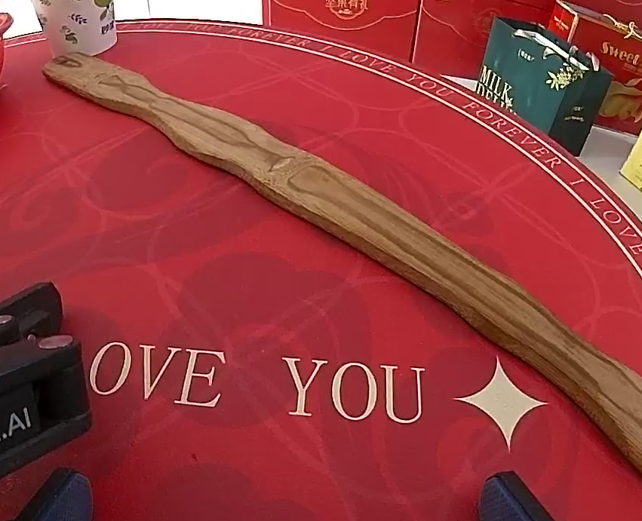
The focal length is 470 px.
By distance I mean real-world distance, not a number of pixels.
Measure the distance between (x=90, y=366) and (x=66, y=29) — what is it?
0.26 meters

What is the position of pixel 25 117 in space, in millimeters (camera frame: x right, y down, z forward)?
(-172, -94, 230)

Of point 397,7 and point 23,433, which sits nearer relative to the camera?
point 23,433

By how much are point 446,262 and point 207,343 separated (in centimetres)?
8.1

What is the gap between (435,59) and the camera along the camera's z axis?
1212mm

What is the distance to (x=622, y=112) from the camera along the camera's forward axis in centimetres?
114.4

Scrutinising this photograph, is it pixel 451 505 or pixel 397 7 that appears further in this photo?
pixel 397 7

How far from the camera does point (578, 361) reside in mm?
127

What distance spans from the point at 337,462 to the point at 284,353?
0.118 ft

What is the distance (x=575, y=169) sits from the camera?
0.718 ft

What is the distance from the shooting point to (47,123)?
22.3 centimetres

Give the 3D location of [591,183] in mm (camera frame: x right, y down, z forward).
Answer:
(141, -45, 213)

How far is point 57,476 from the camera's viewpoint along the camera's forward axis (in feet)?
0.28

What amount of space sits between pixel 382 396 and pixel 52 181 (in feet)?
0.56

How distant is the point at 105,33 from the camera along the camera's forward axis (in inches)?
11.29

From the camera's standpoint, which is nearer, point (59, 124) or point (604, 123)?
point (59, 124)

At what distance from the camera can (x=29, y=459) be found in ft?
0.23
